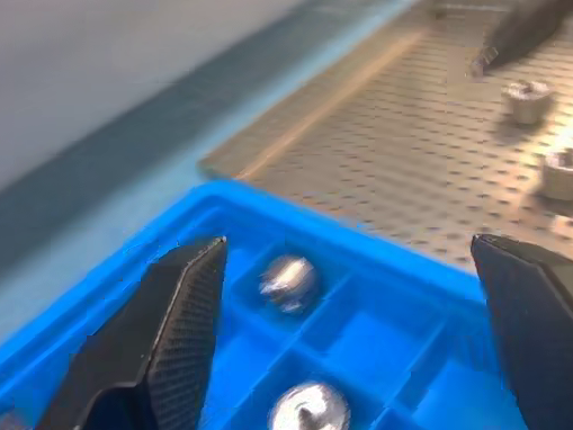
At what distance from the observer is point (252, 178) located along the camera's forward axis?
0.407m

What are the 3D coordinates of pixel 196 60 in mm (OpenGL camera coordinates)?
(-118, 205, -584)

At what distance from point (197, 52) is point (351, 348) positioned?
472mm

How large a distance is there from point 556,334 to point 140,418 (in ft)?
0.213

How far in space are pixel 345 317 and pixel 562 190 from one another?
16.8cm

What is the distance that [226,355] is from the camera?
253 millimetres

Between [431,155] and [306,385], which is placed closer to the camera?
[306,385]

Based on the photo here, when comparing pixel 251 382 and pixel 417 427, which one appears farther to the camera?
pixel 251 382

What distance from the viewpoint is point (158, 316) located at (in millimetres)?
69

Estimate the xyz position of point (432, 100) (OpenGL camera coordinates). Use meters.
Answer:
(0.142, 0.111, -0.420)

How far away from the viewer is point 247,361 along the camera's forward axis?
244 millimetres

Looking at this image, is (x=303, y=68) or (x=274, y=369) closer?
(x=274, y=369)

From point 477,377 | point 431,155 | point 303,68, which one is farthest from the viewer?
point 303,68

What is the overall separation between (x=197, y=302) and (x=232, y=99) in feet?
1.543

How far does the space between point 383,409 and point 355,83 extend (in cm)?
36.0

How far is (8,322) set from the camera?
35.7 centimetres

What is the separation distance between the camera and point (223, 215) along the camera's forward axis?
0.994 feet

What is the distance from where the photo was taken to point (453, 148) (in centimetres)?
36.0

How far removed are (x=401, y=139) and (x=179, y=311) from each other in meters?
0.348

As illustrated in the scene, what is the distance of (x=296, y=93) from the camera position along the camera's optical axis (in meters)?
0.478

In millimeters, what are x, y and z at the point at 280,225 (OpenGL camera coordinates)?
(-3, -6, -265)

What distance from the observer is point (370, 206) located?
336 mm

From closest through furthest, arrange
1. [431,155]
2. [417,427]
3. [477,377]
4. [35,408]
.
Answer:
[417,427] < [477,377] < [35,408] < [431,155]
